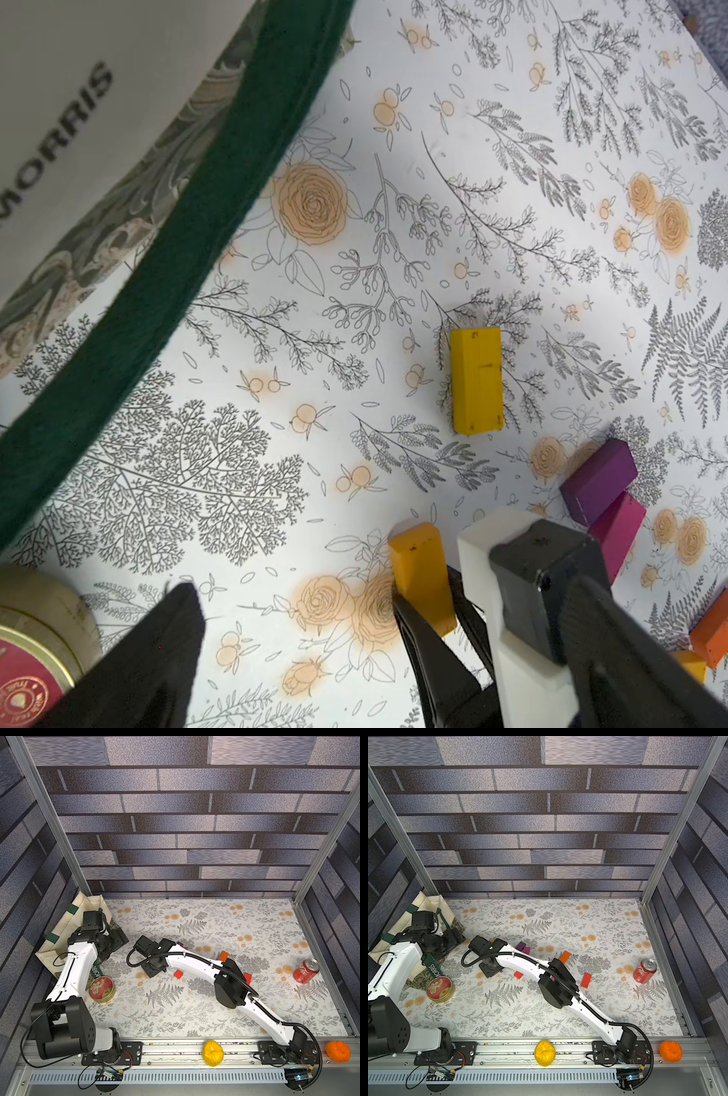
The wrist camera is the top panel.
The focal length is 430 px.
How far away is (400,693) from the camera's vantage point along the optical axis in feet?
0.88

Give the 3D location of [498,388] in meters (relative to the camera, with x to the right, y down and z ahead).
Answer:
(0.083, 0.013, 0.264)

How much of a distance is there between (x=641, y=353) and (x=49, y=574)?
0.39 metres

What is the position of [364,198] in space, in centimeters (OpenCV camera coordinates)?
(0.1, -8.6, 23.9)

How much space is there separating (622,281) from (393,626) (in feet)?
0.90

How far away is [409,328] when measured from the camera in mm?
255

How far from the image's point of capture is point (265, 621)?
0.772 feet

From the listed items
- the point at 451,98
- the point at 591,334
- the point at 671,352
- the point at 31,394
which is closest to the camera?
the point at 31,394

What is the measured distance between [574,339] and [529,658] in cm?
21.0

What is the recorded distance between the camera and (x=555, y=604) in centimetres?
14.4

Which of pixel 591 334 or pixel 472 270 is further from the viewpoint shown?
pixel 591 334

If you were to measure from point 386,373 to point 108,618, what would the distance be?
17.3cm

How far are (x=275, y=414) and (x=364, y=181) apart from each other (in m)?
0.13

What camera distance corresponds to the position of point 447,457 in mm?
271

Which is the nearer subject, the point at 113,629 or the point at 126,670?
the point at 126,670

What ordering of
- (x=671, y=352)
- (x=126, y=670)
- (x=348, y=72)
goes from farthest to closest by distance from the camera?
(x=671, y=352) → (x=348, y=72) → (x=126, y=670)

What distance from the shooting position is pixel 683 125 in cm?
33.3

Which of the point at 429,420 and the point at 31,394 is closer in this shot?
the point at 31,394

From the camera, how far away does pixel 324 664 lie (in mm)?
249

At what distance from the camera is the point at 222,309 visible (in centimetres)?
21.6

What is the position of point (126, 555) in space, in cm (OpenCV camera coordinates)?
(-11.0, 8.3, 20.8)

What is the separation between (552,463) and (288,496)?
0.19 m

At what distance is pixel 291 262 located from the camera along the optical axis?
227 millimetres
